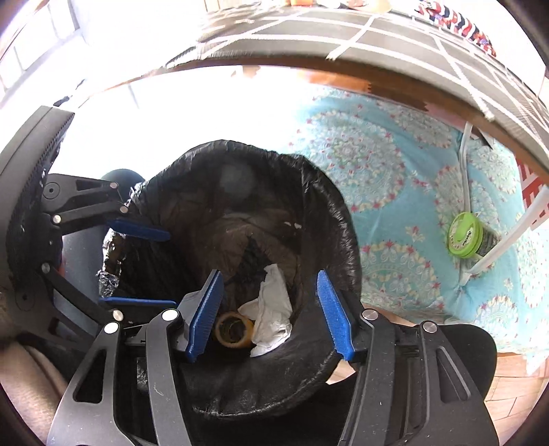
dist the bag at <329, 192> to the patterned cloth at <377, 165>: 0.24 m
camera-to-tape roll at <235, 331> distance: 0.24 m
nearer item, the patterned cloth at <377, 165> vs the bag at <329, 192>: The bag
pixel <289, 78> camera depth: 0.48 m
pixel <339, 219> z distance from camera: 0.13 m
